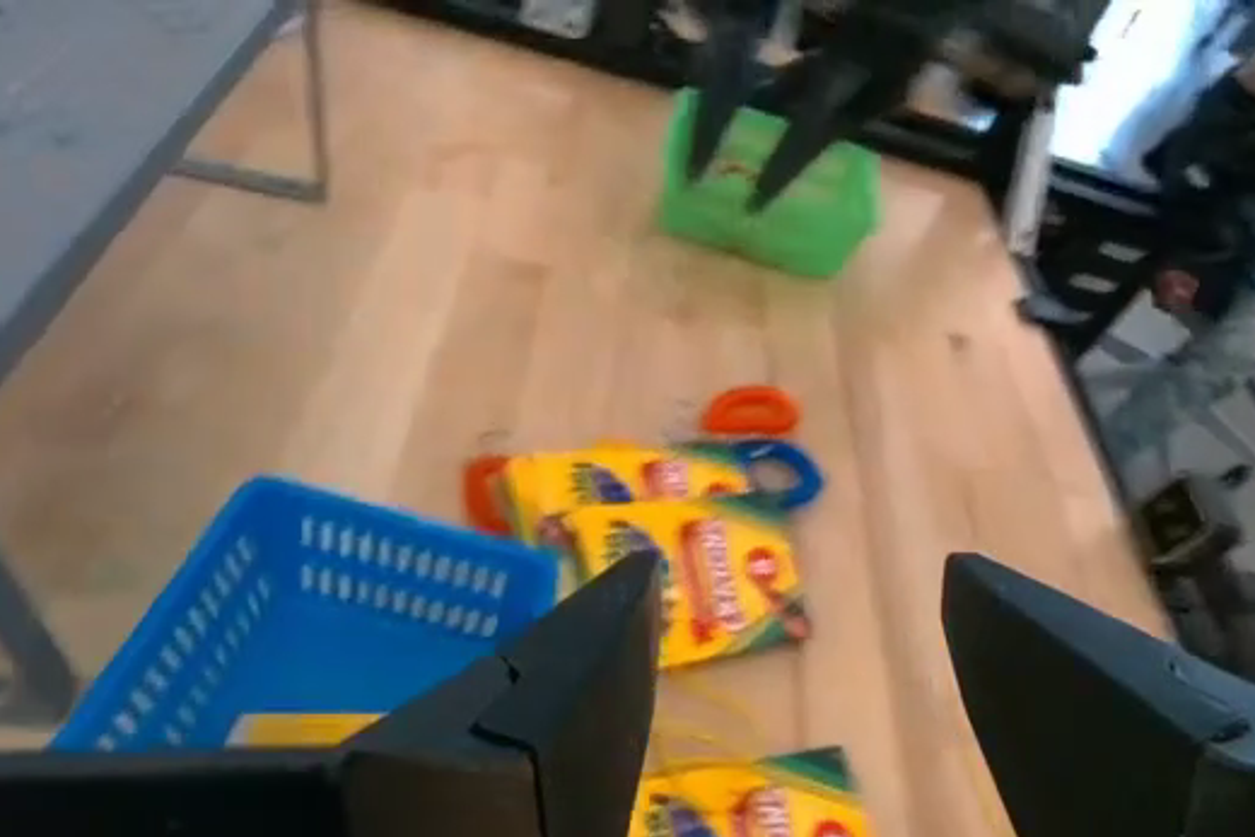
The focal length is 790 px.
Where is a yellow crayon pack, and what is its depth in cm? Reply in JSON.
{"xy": [734, 613], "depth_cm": 33.7}
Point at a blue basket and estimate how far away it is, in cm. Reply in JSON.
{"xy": [331, 601], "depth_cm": 30.0}
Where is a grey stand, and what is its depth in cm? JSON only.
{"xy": [220, 172], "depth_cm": 44.1}
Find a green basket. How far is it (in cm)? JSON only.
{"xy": [804, 232], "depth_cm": 52.3}
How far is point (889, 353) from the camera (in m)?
0.525
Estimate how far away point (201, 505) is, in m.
0.312
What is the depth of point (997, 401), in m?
0.527
